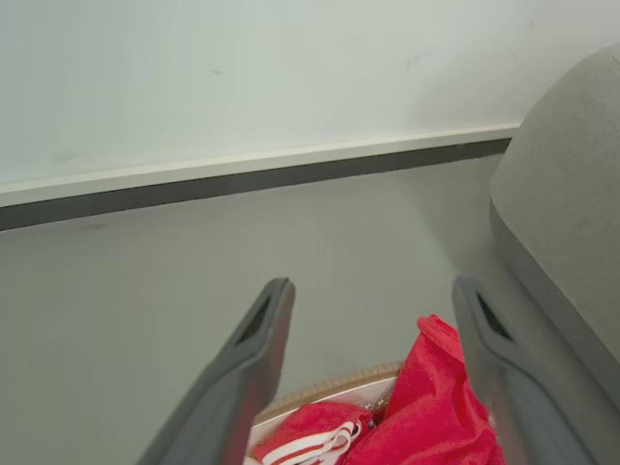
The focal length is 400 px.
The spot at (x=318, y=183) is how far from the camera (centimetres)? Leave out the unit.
70.6
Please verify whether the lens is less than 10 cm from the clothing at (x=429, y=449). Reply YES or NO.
NO
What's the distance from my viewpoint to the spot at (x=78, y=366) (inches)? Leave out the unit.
18.5
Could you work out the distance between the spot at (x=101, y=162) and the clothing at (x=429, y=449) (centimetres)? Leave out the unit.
53.5
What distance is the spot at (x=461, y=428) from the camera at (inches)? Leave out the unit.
11.6
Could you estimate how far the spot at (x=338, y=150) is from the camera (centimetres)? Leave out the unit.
66.5
